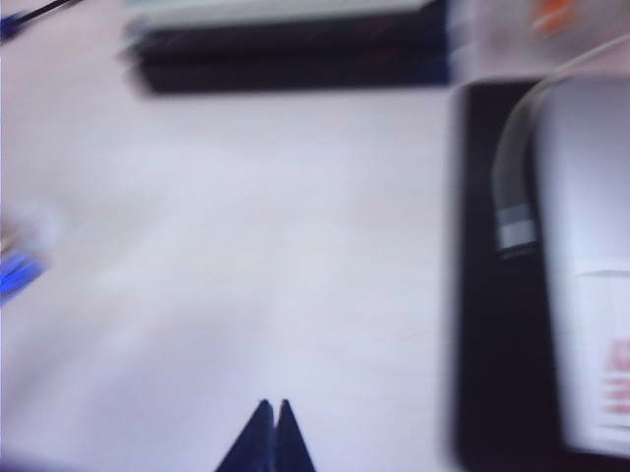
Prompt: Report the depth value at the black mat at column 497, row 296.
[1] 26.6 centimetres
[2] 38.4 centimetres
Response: 1

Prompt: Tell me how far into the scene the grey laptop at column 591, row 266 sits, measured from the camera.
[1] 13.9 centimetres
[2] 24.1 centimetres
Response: 2

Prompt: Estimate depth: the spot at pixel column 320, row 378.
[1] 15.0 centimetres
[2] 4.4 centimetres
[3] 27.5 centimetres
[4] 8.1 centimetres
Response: 3

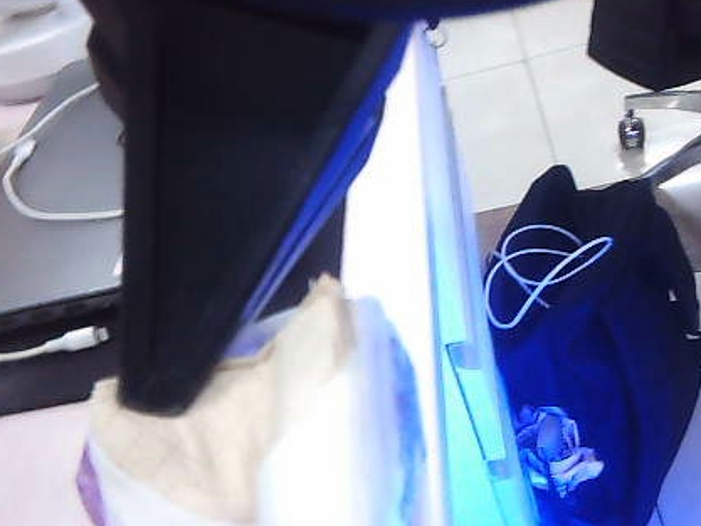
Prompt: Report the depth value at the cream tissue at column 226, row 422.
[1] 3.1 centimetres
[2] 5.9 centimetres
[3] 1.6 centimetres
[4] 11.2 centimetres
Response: 4

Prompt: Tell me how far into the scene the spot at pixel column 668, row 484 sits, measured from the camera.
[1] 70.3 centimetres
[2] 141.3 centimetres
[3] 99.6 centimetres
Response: 3

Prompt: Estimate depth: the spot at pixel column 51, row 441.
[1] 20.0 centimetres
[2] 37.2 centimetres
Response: 2

